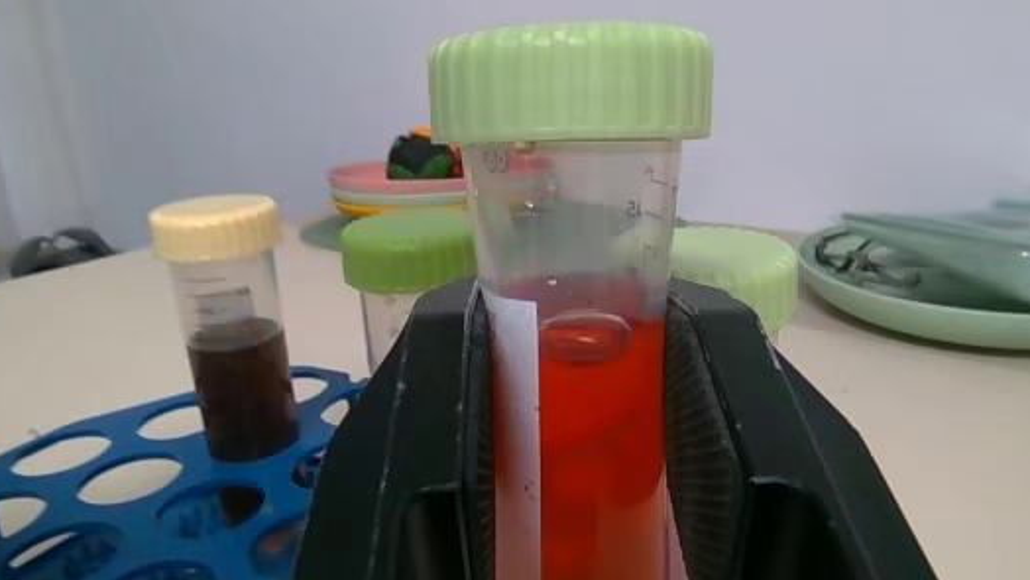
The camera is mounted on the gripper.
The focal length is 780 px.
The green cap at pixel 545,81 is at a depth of 7.6 centimeters.
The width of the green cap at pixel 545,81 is 1.1 centimeters.
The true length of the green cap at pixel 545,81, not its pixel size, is 3.0 centimeters.
